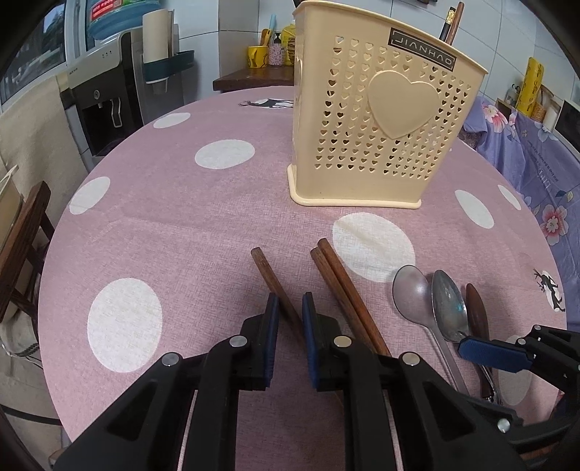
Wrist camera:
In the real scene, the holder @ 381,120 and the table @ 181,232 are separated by 6.6 inches, point to point.
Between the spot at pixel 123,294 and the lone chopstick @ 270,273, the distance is 4.3 inches.
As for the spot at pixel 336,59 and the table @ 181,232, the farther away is the table @ 181,232.
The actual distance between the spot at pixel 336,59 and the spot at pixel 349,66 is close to 0.3 inches.
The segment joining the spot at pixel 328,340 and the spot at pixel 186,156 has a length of 9.7 inches.
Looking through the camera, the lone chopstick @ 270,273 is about 5.6 inches away.
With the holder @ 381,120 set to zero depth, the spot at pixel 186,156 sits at 4.2 inches.
